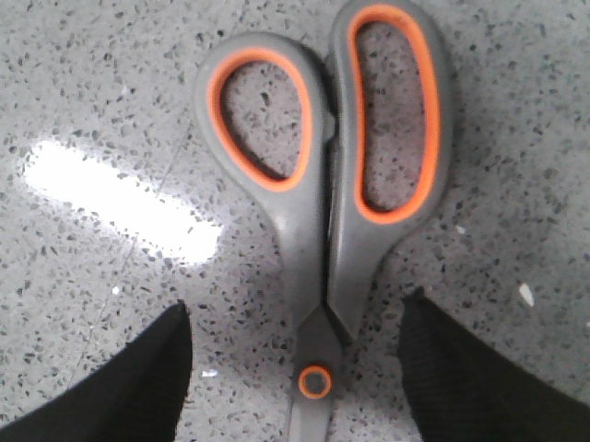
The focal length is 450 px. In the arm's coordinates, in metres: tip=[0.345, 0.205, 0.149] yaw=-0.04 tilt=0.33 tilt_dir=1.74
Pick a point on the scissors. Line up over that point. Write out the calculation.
Scissors: pixel (330, 267)
Going straight down, the gripper lands at: (305, 309)
Error right in the image ≈ 0.007 m
Error up in the image ≈ 0.013 m
Image right, in the arm's axes = (cos(yaw), sin(yaw)) = (cos(-0.04), sin(-0.04)) = (0.999, -0.040)
Image up, in the arm's axes = (-sin(yaw), cos(yaw)) = (0.040, 0.999)
Move = error right × image right + error up × image up = 0.007 × (0.999, -0.040) + 0.013 × (0.040, 0.999) = (0.008, 0.013) m
Target = tip + move = (0.345, 0.205) + (0.008, 0.013) = (0.353, 0.218) m
Length of the move = √(0.008² + 0.013²) = 0.015 m
Already lined up (within 0.02 m)? 0.015 < 0.02, so yes
